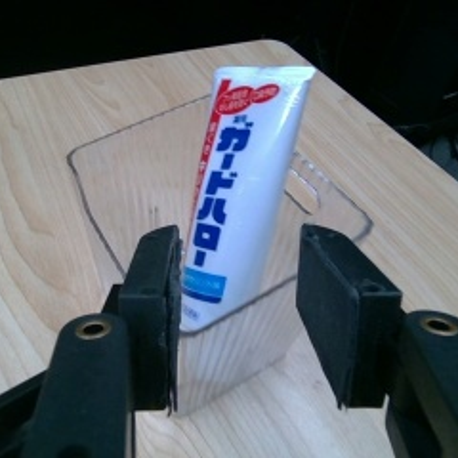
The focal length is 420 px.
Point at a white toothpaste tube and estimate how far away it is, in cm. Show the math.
Pixel: (258, 92)
Endpoints: (196, 190), (279, 204)
Span in pixels = sqrt((279 - 196)^2 + (204 - 190)^2) = 84 px
Physical span: about 4.0 cm
Depth = focal length * physical span / span in pixels = 420 * 4.0 / 84 = 20.0 cm
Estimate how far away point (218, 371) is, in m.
0.188
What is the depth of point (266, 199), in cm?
19.2
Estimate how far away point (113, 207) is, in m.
0.220
